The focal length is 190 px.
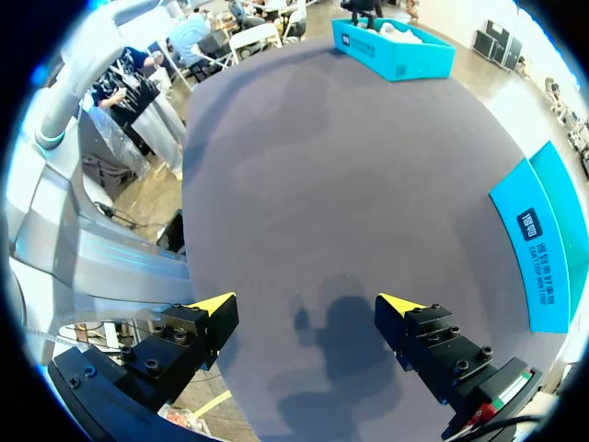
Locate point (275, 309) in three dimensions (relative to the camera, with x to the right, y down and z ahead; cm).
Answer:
(-5.2, 13.5, 29.0)

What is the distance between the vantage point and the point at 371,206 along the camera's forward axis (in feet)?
1.034

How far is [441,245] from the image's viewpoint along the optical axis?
10.70 inches

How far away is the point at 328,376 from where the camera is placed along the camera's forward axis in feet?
0.792

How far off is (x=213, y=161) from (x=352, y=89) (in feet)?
1.354

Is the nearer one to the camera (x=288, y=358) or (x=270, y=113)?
(x=288, y=358)

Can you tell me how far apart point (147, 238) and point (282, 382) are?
1.910 metres

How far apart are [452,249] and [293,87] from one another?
22.64 inches

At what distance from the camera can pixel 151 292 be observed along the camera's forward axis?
1.548 feet

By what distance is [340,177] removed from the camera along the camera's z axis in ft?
1.123

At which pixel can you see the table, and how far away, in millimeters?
(349, 183), 335 millimeters

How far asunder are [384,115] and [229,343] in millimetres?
575

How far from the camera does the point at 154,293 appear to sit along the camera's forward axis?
486 millimetres

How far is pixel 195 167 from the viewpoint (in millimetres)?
429

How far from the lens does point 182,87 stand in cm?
262.2

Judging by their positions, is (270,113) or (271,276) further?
(270,113)

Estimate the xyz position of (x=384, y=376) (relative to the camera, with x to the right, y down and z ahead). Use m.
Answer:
(0.123, 0.241, 0.224)

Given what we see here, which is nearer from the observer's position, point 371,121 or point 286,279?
point 286,279
